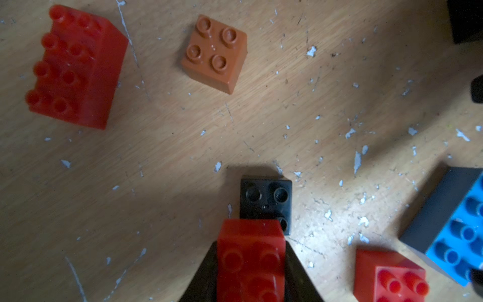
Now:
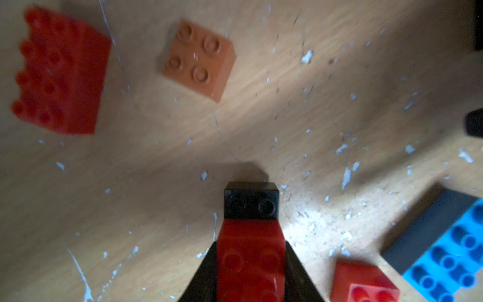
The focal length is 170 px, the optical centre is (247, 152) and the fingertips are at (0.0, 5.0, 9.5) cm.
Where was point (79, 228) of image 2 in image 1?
[81, 231]
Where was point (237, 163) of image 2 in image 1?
[251, 152]
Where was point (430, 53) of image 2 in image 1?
[417, 47]
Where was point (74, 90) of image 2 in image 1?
[92, 82]
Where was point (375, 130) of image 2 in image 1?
[379, 115]
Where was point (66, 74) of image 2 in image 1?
[85, 66]
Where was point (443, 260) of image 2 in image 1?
[463, 232]
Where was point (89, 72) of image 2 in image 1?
[107, 66]
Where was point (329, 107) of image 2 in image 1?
[335, 95]
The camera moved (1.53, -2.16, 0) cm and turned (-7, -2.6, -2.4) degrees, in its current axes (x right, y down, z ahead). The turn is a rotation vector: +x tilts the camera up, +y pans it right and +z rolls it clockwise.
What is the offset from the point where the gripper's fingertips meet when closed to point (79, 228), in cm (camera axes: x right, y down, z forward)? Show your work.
Match in image 1: (81, 231)
Lens distortion: small
Without the rotation = (81, 231) rotated by (7, 2.6, 2.4) degrees = (100, 198)
Parallax in y = 198 - 228 = -30 px
Pixels from centre = 198 - 152 = 46 px
Depth = (focal length × move down - pixels from centre × move ahead) / parallax = (170 × (-2.16) - 46 × 0) / (-30) = (-367.2 - 0) / (-30) = -367.2 / (-30) = 12.2 cm
Right of the camera ≈ -12.1 cm
Down from the camera ≈ 5.1 cm
Offset = (right, down, depth) - fingertips = (-12.1, 5.1, 12.2) - (0.0, 5.0, 9.5) = (-12.1, 0.1, 2.7) cm
Would the fingertips close on that exact spot? no
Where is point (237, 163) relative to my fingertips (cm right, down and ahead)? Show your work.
Match in image 1: (251, 152)
Lens distortion: small
Without the rotation = (251, 152) rotated by (7, 2.6, 2.4) degrees = (259, 131)
Parallax in y = 131 - 163 = -32 px
Pixels from centre = 131 - 152 = -21 px
Depth = (focal length × move down - pixels from centre × move ahead) / parallax = (170 × (-2.16) - (-21) × 0) / (-32) = (-367.2 - 0) / (-32) = -367.2 / (-32) = 11.5 cm
Right of the camera = (x - centre x) × depth / focal length = (237 - 247) × 11.5 / 170 = -0.7 cm
Down from the camera = (y - centre y) × depth / focal length = (163 - 152) × 11.5 / 170 = 0.7 cm
Offset = (right, down, depth) - fingertips = (-0.7, 0.7, 11.5) - (0.0, 5.0, 9.5) = (-0.7, -4.3, 2.0) cm
Would the fingertips close on that exact spot? no
